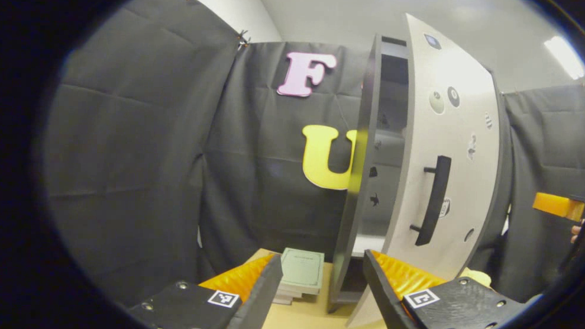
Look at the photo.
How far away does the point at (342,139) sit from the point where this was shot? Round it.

around 35 in

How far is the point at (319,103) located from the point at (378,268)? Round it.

around 36 in

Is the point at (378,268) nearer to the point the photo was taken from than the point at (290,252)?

yes

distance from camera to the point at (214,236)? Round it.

around 37 in

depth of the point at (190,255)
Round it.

around 32 in

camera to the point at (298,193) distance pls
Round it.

around 36 in

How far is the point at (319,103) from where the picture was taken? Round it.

around 36 in

